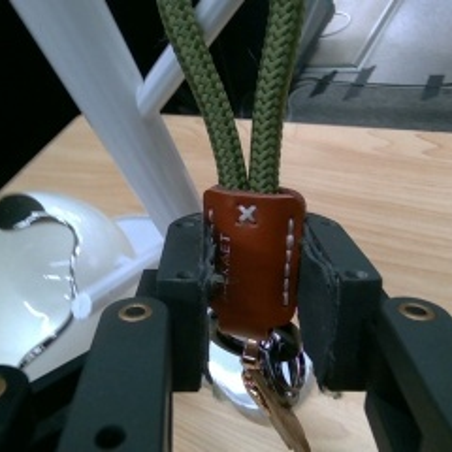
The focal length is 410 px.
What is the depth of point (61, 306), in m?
0.296
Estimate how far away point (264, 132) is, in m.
0.088
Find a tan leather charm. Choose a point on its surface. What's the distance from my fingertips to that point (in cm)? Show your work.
Where the fingertips would meet: at (250, 249), depth: about 11.2 cm
Tan leather charm: at (253, 221), depth: about 8.7 cm
Ahead = object depth - fingertip depth = 8.7 - 11.2 = -2.5 cm
Right of the fingertips: about -0.1 cm
Down from the fingertips: about -0.7 cm
Straight-line distance = sqrt(ahead^2 + right^2 + down^2) = sqrt((-2.5)^2 + (-0.1)^2 + (-0.7)^2) = 2.6 cm
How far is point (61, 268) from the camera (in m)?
0.291
